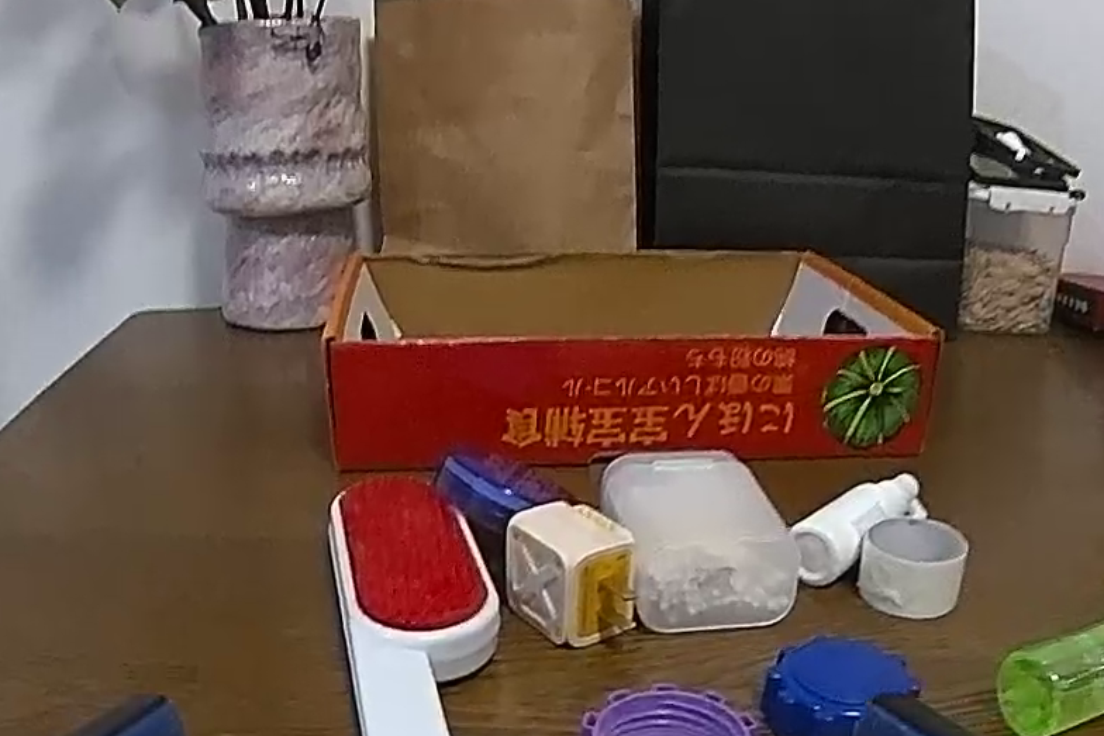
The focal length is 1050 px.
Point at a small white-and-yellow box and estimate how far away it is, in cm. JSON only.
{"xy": [571, 576], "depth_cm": 37.9}
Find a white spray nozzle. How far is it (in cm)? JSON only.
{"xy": [852, 518], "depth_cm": 43.7}
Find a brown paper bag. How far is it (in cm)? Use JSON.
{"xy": [507, 110], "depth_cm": 80.3}
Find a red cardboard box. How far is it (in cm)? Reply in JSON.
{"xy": [627, 391], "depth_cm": 54.4}
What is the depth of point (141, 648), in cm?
38.9
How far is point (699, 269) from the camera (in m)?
0.76
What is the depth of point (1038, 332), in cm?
83.7
